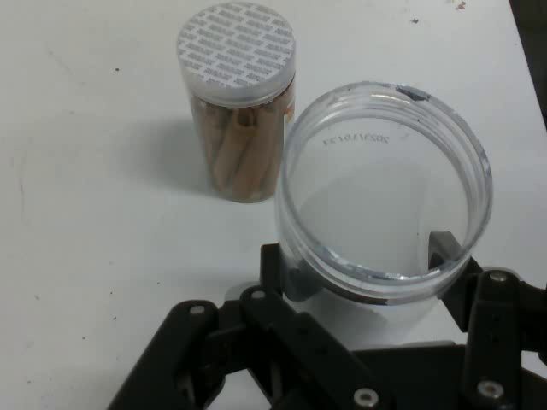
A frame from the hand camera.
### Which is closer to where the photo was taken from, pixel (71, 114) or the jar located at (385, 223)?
The jar located at (385, 223).

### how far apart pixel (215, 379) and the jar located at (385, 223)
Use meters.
Approx. 0.086 meters.

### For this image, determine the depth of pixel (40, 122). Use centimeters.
Approx. 40.1 centimeters.

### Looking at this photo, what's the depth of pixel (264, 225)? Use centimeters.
Approx. 35.5 centimeters.

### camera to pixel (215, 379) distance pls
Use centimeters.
Approx. 13.7 centimeters.

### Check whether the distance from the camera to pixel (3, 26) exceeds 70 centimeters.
No.

